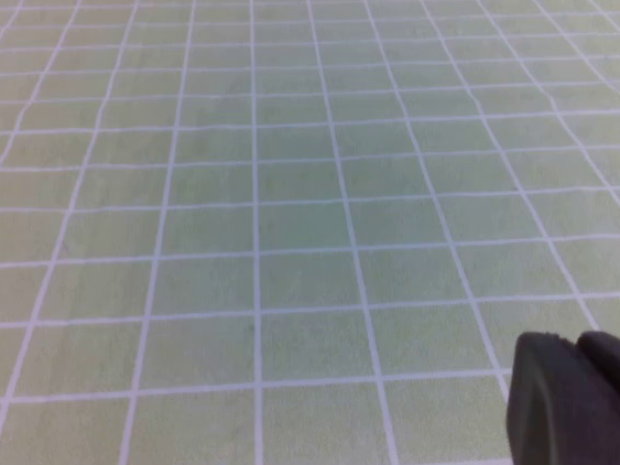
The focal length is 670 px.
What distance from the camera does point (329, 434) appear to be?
9.60 inches

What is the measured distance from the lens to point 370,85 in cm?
45.4

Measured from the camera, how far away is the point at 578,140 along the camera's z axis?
401 mm

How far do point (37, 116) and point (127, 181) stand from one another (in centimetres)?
9.7

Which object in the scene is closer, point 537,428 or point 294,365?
point 537,428

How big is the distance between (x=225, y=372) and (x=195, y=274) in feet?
0.198

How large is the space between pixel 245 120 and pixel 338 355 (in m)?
0.195

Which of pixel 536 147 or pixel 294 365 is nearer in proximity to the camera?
pixel 294 365

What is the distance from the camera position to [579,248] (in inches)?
12.79

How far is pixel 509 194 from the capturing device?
1.175 feet

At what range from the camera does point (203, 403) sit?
25.4 centimetres

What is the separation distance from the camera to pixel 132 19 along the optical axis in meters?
0.538

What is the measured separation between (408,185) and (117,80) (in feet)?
0.717

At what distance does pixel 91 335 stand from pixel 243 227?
3.63 inches

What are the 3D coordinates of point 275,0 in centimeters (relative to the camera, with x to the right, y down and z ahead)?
(-2.9, -19.6, 57.2)

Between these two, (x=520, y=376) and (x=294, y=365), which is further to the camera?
(x=294, y=365)

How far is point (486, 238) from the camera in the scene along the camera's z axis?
1.082 feet

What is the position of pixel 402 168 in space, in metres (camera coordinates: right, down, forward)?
(0.052, -0.036, 0.378)

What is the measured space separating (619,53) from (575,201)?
198 millimetres

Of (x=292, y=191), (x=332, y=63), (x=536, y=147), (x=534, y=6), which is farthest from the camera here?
(x=534, y=6)

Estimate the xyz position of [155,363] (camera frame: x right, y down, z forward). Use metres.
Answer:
(-0.062, 0.053, 0.269)

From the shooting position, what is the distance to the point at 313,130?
408 mm

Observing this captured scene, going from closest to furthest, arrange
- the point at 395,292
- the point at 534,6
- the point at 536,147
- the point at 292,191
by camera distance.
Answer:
the point at 395,292
the point at 292,191
the point at 536,147
the point at 534,6
